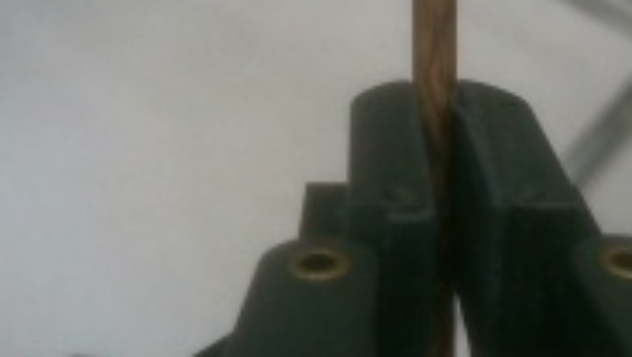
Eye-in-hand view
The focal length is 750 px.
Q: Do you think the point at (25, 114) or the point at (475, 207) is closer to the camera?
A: the point at (475, 207)
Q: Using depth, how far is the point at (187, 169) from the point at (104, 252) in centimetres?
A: around 3.5 centimeters
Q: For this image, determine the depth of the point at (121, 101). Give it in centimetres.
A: around 26.3 centimeters
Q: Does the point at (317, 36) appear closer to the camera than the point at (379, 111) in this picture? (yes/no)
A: no
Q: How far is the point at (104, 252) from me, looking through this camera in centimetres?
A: around 23.8 centimeters
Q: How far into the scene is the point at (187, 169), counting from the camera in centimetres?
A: around 24.4 centimeters
